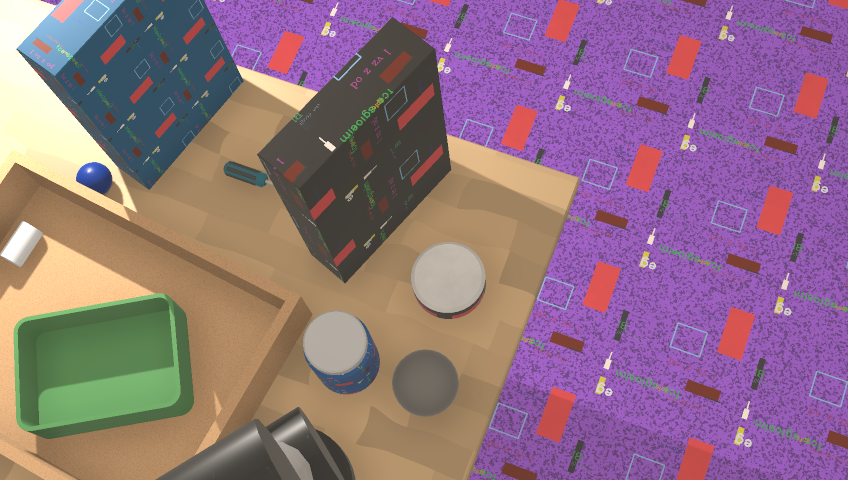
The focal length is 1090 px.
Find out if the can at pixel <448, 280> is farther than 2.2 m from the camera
No

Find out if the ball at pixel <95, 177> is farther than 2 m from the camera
No

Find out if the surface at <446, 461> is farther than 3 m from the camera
No

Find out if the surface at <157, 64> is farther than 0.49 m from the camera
Yes

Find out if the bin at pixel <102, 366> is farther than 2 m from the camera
No

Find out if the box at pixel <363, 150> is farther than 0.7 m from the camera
Yes

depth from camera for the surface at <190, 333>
1.27 m

